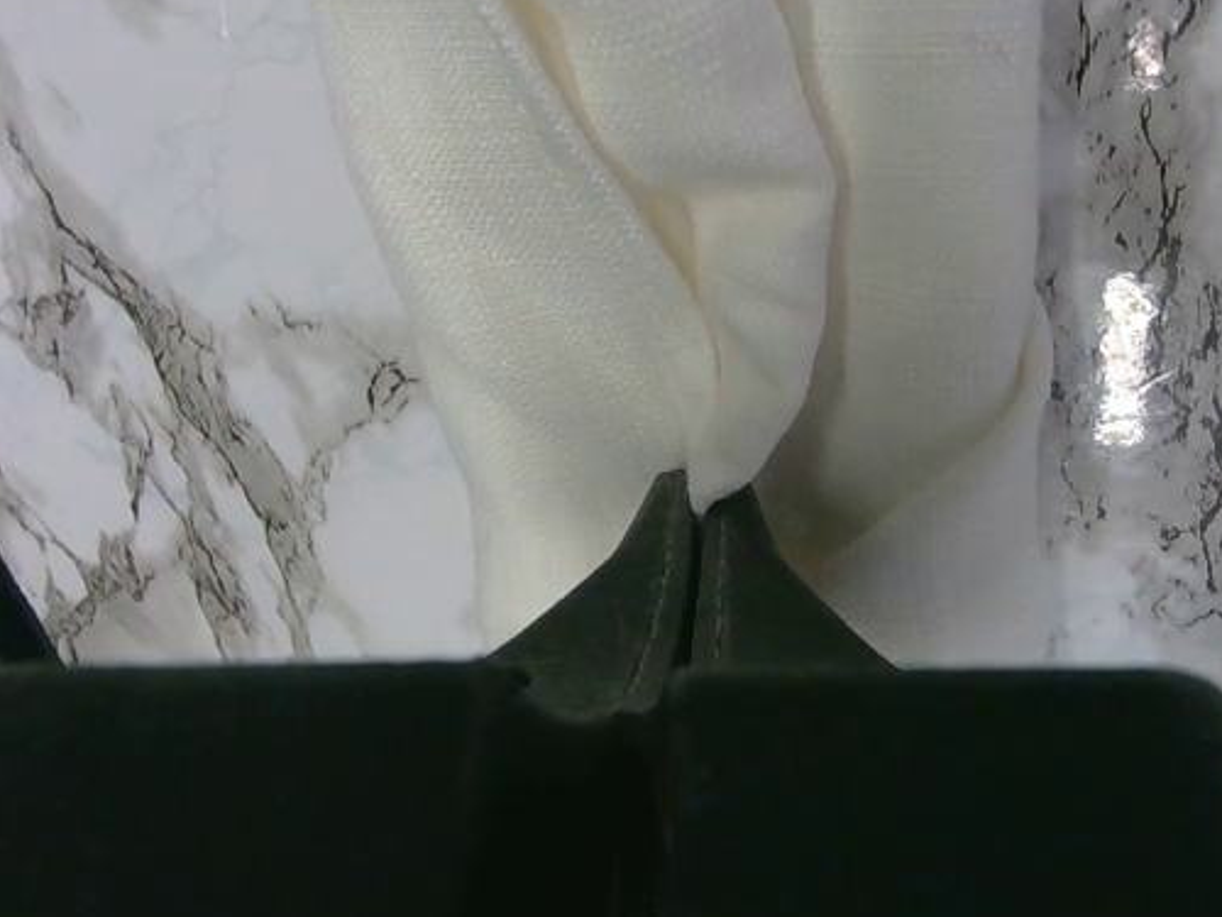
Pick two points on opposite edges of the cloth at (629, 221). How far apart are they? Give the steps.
Real span: about 9.1 cm
Edge pixels: (375, 221), (1035, 221)
Span in pixels = 1035 - 375 = 660 px
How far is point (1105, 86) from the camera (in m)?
0.120
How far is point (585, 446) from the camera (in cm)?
14.5
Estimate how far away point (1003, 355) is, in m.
0.130
